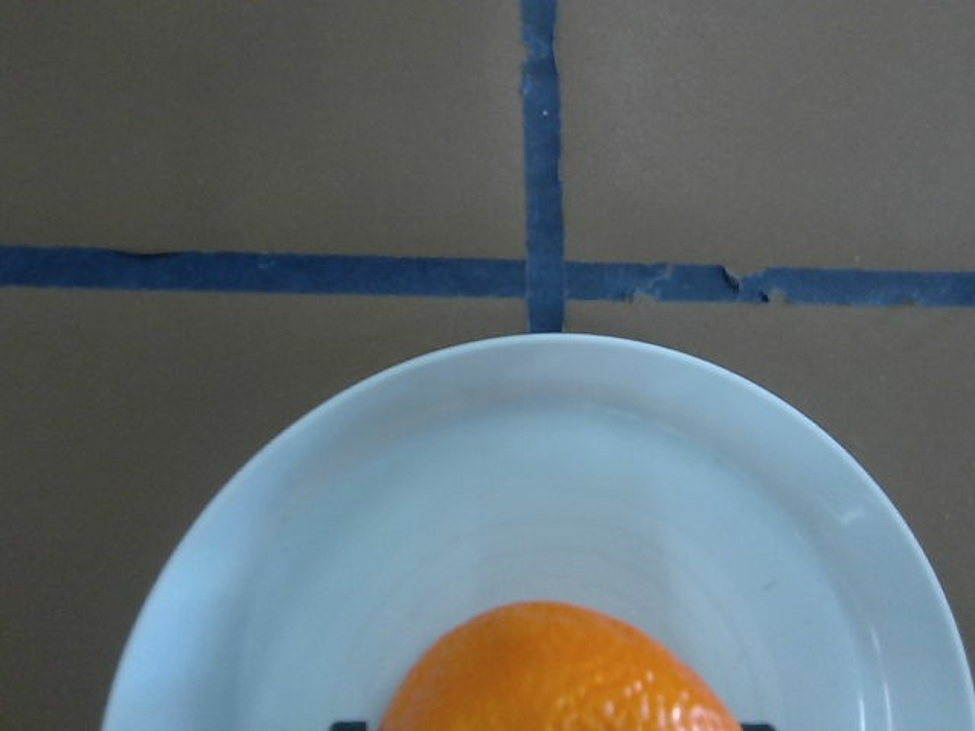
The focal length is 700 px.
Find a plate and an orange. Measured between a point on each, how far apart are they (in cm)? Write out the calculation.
Plate: pixel (620, 478), depth ≈ 16.8 cm
Orange: pixel (533, 666), depth ≈ 13.6 cm
Offset in the image plane ≈ 3.8 cm
Depth offset = 16.8 − 13.6 = 3.2 cm
Distance = √(offset in the image plane² + depth offset²) = √(3.8² + 3.2²) = 5.0 cm
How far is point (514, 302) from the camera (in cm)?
17.5
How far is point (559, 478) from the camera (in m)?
0.17
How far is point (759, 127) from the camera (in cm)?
18.7
